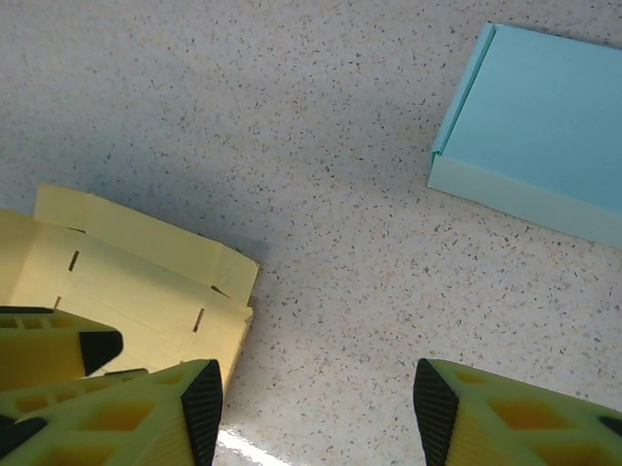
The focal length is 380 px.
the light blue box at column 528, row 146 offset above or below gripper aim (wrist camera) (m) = up 0.02
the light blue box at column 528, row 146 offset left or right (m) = right 0.13
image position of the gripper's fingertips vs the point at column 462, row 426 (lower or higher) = higher
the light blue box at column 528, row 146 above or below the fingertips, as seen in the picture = above
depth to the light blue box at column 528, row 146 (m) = 0.23
